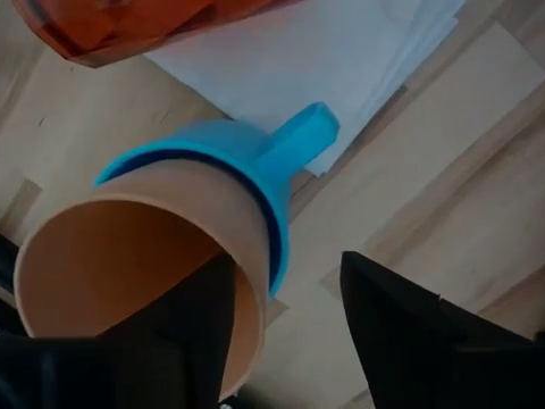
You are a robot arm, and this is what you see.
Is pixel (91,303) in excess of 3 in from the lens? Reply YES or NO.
YES
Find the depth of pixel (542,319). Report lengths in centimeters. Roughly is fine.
25 cm from the camera.
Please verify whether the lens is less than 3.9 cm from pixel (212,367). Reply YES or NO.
NO
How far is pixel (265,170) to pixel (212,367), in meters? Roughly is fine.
Straight line: 0.09 m.
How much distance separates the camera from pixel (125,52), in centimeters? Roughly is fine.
Close to 17 cm.
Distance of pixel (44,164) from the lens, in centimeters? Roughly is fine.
24 cm.
